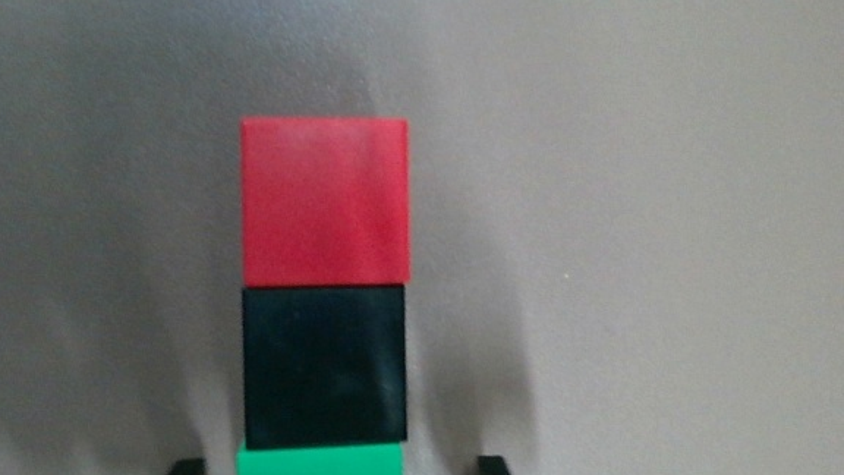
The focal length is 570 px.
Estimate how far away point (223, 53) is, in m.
0.15
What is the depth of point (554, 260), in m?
0.16
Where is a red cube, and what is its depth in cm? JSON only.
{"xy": [327, 201], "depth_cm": 11.6}
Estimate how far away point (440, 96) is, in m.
0.16
